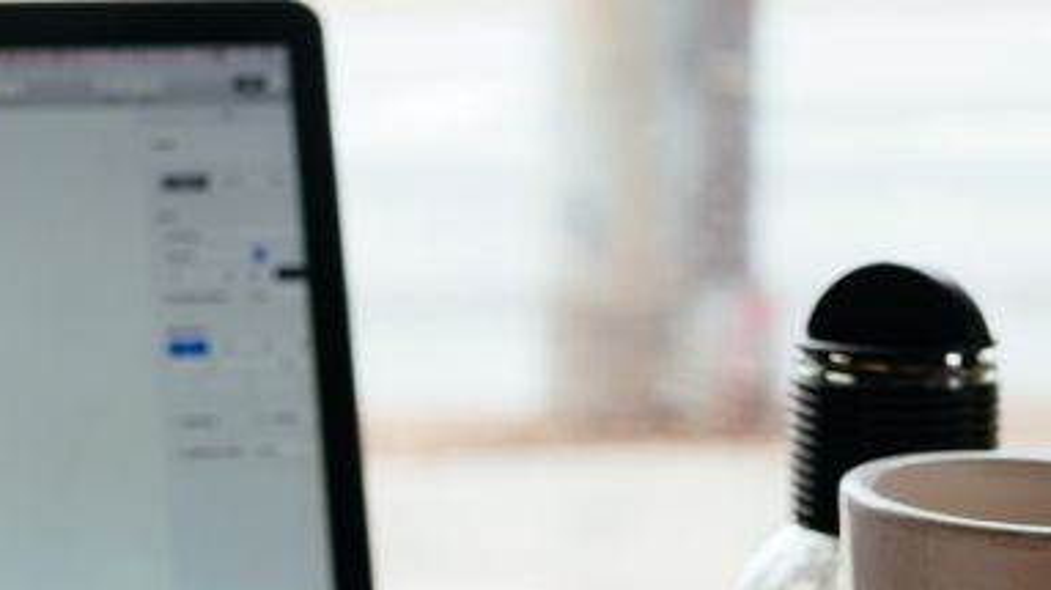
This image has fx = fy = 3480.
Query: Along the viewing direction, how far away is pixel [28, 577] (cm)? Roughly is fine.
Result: Around 95 centimeters.
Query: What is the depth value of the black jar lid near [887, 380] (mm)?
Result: Around 843 millimeters.
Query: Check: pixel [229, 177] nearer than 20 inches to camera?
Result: No.
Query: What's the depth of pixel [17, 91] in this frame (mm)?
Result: Around 963 millimeters.
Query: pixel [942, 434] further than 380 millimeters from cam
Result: Yes.
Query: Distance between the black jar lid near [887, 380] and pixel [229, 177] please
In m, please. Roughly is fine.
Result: Around 0.21 meters.
